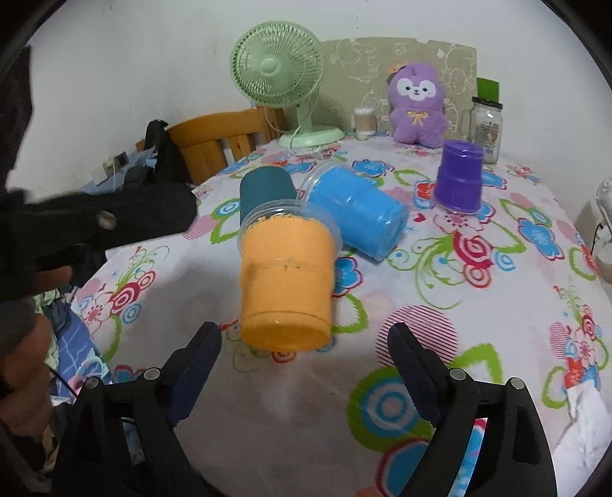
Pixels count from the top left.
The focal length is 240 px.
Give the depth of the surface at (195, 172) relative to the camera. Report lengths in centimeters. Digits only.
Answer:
93.8
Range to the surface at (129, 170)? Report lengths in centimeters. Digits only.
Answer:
81.6
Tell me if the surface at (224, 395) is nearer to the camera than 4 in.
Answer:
no
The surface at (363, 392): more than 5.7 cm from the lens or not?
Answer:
yes
